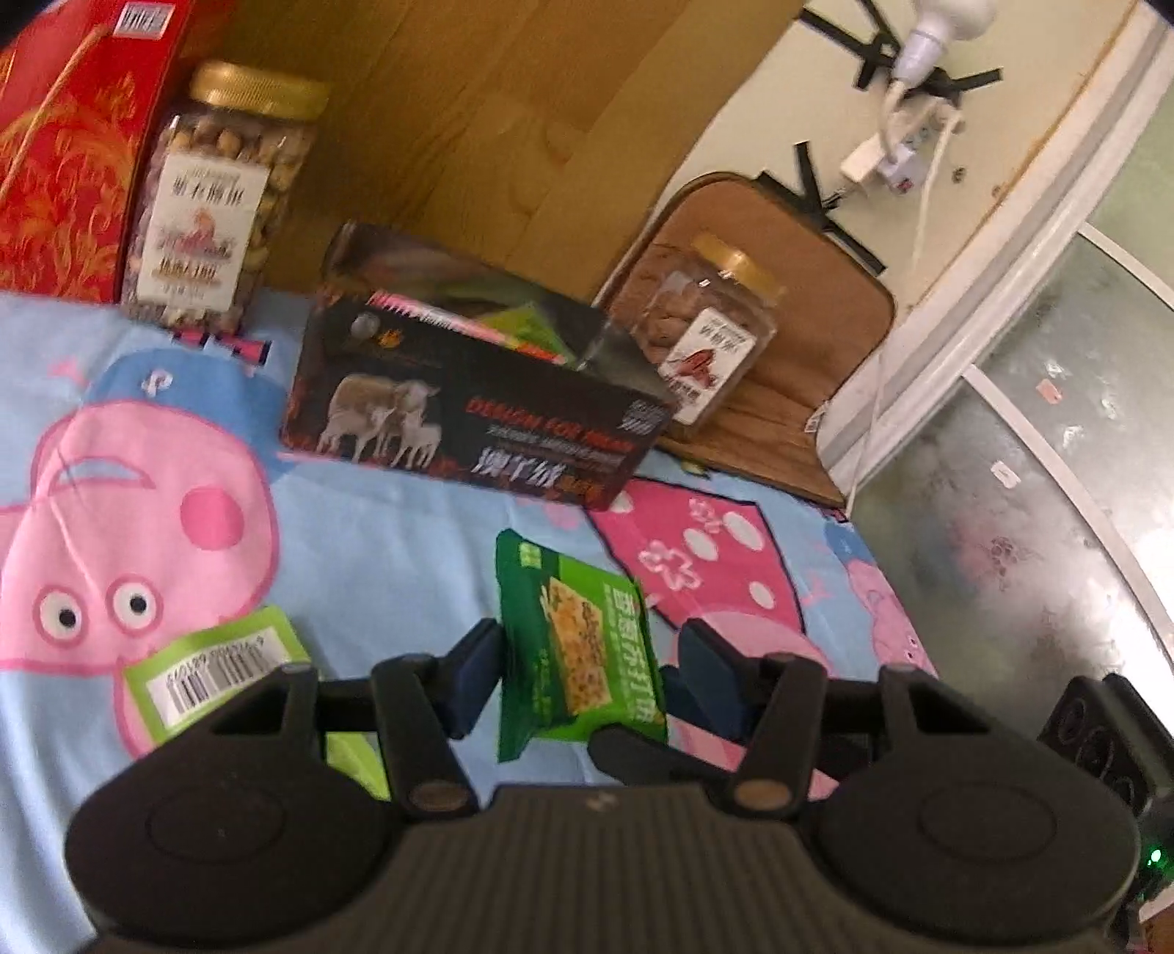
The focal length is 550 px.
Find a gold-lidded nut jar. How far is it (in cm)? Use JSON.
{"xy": [706, 323], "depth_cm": 40.8}
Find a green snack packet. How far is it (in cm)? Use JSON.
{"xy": [580, 664], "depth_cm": 15.1}
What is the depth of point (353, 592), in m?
0.201
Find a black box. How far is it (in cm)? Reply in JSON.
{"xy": [397, 382], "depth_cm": 22.8}
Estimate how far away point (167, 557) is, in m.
0.157
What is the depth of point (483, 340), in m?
0.230
